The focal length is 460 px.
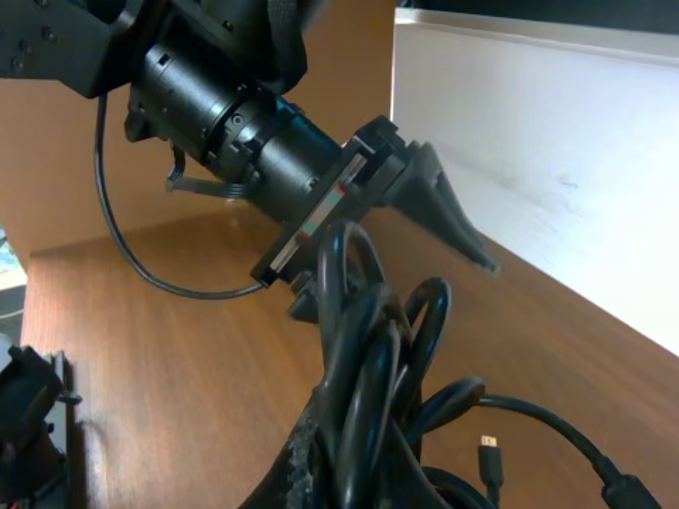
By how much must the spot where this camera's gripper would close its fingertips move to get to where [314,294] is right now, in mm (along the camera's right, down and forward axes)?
(-16, -13, 149)

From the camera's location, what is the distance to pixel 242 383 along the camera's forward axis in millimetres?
598

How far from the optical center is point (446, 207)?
216 millimetres

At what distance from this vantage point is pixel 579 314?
0.702m

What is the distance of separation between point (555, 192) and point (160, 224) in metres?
0.768

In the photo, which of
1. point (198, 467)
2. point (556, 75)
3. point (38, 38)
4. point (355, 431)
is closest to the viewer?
point (355, 431)

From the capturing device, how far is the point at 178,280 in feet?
2.622

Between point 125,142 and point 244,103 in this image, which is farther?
point 125,142

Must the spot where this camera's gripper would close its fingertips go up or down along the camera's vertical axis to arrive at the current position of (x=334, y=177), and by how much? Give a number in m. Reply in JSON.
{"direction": "up", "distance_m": 0.070}

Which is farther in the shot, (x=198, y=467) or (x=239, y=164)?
(x=198, y=467)

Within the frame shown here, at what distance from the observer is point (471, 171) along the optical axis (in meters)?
0.911

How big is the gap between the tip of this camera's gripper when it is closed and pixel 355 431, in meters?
0.023

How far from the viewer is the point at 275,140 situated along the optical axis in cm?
22.5

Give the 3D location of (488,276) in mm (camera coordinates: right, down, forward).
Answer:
(262, 38, 798)

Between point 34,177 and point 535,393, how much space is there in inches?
34.93

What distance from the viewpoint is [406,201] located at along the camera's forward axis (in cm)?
21.5

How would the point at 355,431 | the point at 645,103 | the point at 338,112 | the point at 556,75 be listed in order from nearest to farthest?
the point at 355,431
the point at 645,103
the point at 556,75
the point at 338,112

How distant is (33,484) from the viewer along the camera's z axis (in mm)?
430

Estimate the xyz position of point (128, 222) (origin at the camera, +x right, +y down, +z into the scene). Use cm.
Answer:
(-42.8, -6.5, 94.3)

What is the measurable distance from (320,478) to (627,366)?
0.683m

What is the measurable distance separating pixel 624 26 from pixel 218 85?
0.665 meters

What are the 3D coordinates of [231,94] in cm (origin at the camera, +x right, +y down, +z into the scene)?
(-5.2, -7.7, 22.2)

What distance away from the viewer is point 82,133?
824 mm

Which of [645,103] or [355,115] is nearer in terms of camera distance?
[645,103]

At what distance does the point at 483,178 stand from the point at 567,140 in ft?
0.672

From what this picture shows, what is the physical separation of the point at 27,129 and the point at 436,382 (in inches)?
30.65

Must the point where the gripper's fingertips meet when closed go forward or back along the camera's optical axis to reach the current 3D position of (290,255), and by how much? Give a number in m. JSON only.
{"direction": "forward", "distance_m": 0.144}
